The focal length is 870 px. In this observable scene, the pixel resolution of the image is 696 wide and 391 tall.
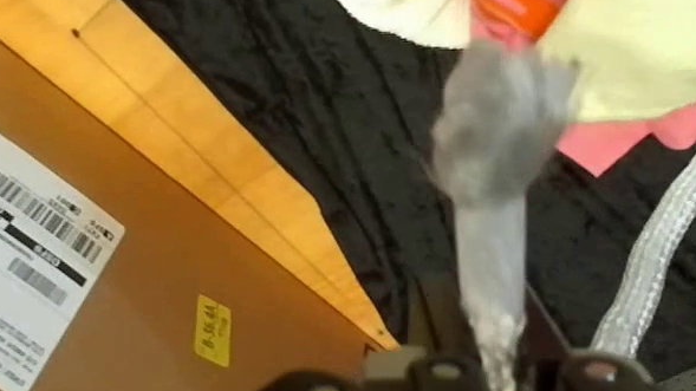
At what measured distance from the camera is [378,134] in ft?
1.850

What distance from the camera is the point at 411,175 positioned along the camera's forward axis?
576 mm

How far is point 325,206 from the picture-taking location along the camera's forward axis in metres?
0.592

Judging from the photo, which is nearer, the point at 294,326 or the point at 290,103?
the point at 290,103

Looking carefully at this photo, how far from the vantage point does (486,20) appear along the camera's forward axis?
18.18 inches

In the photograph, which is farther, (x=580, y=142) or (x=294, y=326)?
(x=294, y=326)

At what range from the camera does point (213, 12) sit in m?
0.537

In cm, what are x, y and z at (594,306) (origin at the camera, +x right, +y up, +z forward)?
(17.4, -7.9, 61.6)

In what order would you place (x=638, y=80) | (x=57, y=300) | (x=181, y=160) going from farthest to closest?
(x=181, y=160) > (x=57, y=300) > (x=638, y=80)

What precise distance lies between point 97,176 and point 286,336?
0.537 feet

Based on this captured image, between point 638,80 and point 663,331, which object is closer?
point 638,80

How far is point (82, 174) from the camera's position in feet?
1.780

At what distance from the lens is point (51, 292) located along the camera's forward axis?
0.462m

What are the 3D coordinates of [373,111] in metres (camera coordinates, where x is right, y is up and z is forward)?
(0.016, 0.053, 0.554)

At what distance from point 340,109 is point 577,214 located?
17.2cm

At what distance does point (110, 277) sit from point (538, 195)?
0.914 ft

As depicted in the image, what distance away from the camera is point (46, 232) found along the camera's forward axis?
0.489 metres

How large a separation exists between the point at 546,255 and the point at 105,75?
12.72 inches

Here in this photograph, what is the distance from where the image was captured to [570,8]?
39.4 centimetres

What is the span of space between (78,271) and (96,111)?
14.9 centimetres

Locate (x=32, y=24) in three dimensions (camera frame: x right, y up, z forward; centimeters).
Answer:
(-20.8, 11.3, 56.6)

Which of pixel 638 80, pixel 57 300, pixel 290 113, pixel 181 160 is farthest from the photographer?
pixel 181 160

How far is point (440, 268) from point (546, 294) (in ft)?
0.255
